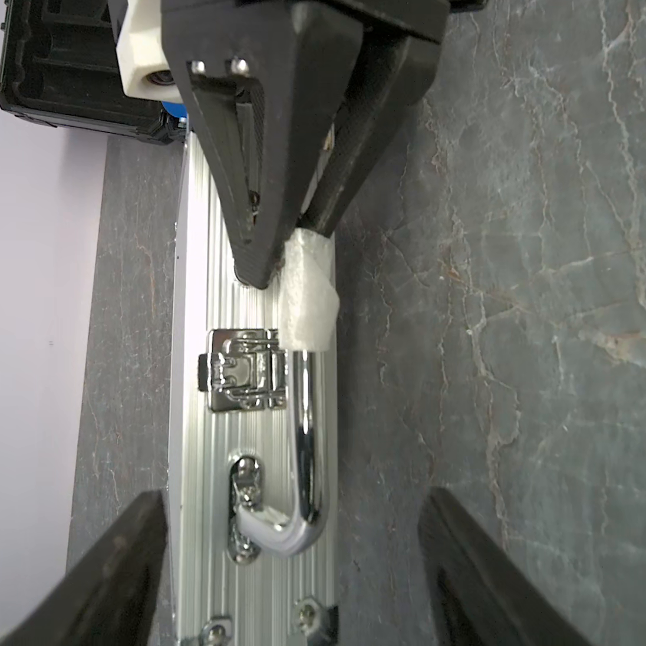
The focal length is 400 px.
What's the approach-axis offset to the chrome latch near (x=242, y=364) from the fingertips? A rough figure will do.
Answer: 2 inches.
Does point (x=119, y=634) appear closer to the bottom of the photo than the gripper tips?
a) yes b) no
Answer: a
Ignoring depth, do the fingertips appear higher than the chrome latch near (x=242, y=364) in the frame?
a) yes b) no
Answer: b
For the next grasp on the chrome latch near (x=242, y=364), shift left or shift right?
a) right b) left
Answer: b
